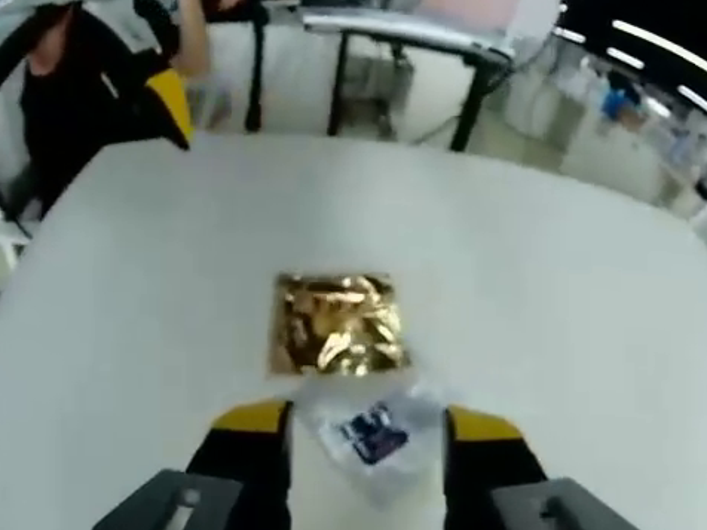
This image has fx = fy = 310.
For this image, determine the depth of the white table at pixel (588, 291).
Close to 21 centimeters.
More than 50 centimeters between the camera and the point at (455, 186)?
no
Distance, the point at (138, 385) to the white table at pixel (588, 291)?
About 31 centimeters.
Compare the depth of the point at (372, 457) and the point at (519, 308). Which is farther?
Farther: the point at (519, 308)
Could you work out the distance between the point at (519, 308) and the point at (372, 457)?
Looks like 13 centimeters.
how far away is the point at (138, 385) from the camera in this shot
The depth is 11 centimeters.
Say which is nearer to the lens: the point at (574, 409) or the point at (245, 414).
The closer one is the point at (245, 414).
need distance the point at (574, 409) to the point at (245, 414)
Approximately 17 centimeters.
